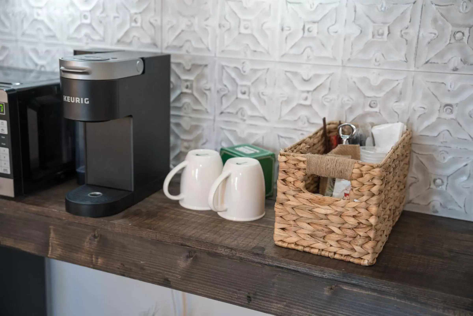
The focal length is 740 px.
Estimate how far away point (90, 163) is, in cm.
142.8
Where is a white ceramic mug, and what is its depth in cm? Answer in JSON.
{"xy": [239, 190], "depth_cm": 134.8}
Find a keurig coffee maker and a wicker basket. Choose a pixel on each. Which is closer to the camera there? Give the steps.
Keurig coffee maker: pixel (118, 126), depth ~ 138.9 cm
Wicker basket: pixel (339, 215), depth ~ 120.7 cm
Comparison: 120.7 < 138.9
Closer: wicker basket
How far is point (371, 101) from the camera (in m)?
1.437
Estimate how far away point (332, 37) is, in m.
1.434
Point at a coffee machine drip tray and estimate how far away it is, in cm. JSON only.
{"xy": [98, 201], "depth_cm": 135.9}
